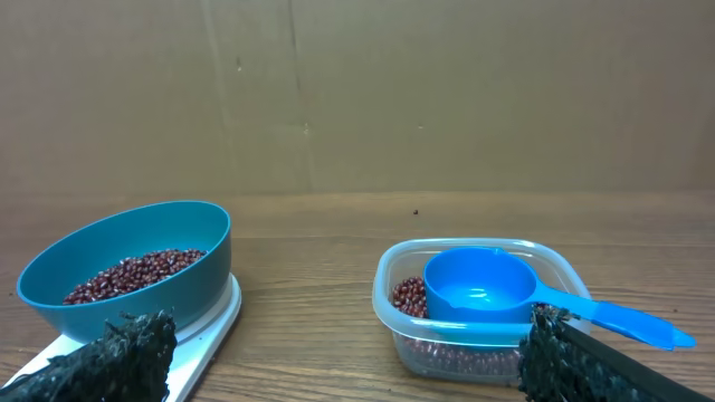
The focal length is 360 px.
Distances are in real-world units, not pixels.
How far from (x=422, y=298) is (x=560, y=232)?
263 mm

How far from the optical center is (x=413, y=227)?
20.30 inches

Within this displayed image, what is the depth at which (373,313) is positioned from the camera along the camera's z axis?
1.199ft

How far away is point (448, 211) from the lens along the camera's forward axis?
21.69 inches

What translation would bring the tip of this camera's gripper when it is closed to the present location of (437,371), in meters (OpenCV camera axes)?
(0.064, 0.098, 0.185)

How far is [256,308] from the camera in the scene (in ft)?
1.259

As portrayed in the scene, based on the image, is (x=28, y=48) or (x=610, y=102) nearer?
(x=610, y=102)

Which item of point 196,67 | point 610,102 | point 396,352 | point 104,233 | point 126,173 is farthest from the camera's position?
point 126,173

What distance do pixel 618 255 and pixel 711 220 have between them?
17.2 cm

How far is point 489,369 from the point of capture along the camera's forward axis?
268 mm

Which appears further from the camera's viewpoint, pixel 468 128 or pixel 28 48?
pixel 28 48

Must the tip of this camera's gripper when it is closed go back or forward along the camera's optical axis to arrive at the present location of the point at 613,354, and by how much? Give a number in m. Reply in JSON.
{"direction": "back", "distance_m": 0.025}

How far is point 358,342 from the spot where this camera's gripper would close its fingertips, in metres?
0.256

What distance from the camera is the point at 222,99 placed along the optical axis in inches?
24.25

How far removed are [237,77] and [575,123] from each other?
0.542 m

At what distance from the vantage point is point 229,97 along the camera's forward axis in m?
0.614

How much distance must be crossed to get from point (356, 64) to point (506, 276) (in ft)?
1.308

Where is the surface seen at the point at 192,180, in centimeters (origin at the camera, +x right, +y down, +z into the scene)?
(-30.7, -3.6, 68.6)

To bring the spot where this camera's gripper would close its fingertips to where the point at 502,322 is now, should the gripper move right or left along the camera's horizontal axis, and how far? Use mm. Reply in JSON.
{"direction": "right", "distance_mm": 104}

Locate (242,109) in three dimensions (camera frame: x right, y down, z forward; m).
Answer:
(-0.190, -0.153, 0.618)

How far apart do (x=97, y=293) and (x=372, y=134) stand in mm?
429

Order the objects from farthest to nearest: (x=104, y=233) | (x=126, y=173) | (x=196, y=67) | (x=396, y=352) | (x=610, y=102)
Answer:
(x=126, y=173)
(x=196, y=67)
(x=610, y=102)
(x=104, y=233)
(x=396, y=352)

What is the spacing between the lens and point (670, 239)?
0.439 m

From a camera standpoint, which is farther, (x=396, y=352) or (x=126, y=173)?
(x=126, y=173)

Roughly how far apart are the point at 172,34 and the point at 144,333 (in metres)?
0.638

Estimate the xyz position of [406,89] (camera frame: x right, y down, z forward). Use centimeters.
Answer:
(8.1, -17.2, 56.9)

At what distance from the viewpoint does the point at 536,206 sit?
0.545 meters
